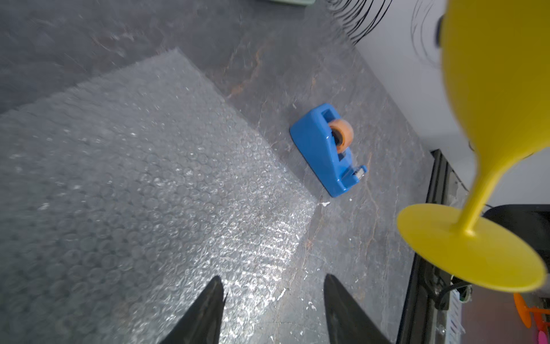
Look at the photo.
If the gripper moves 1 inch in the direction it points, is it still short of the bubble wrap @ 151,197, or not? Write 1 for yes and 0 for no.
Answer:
1
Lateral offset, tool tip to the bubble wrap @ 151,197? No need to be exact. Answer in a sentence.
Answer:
To line the gripper up with the bubble wrap @ 151,197, it needs to move 11 centimetres left.
